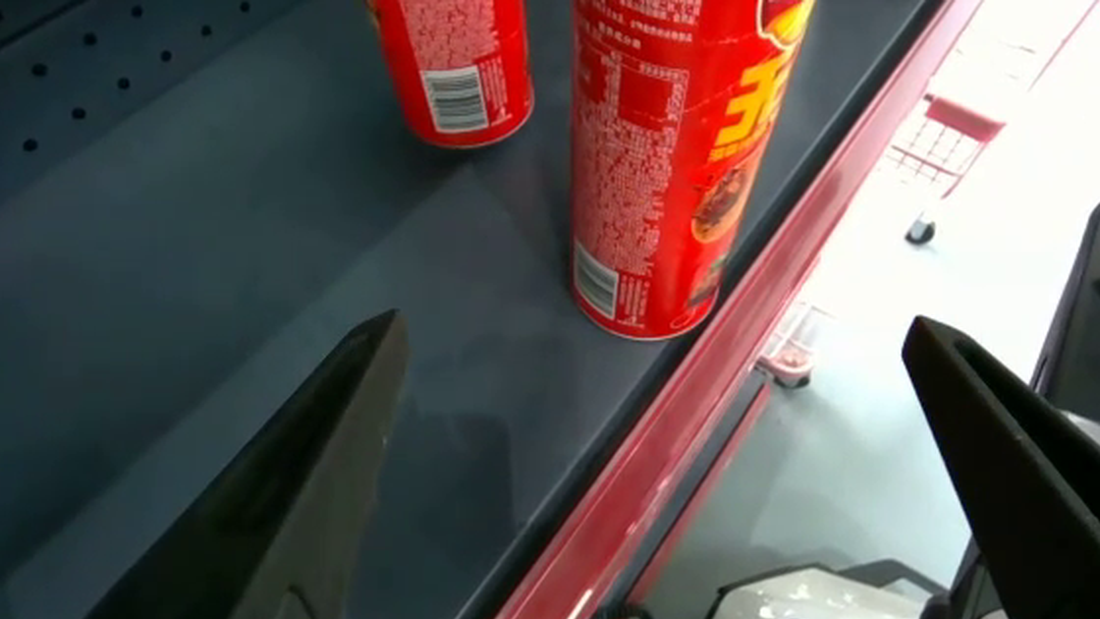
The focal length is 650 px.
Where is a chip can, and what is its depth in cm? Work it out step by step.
Pixel: (452, 40)
Opposite edges: (391, 73), (527, 73)
Apparent span = 527 − 391 = 136 px
Physical span ≈ 5.8 cm
Depth = focal length × physical span ÷ apparent span = 650 × 5.8 ÷ 136 = 27.7 cm
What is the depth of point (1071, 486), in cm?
9.1
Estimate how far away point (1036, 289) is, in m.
1.52
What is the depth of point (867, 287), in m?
1.48
